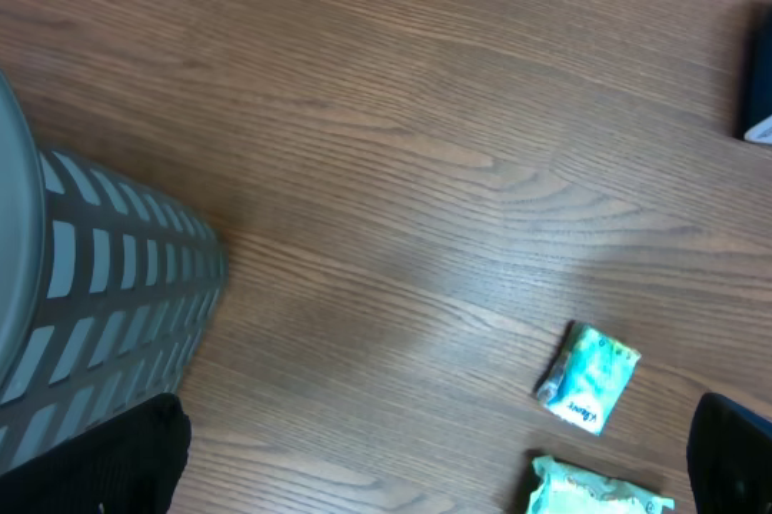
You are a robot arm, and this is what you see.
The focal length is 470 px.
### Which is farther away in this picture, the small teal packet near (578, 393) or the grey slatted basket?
The small teal packet

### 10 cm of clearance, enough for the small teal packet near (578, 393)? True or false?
True

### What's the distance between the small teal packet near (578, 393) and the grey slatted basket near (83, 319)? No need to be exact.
About 32 cm

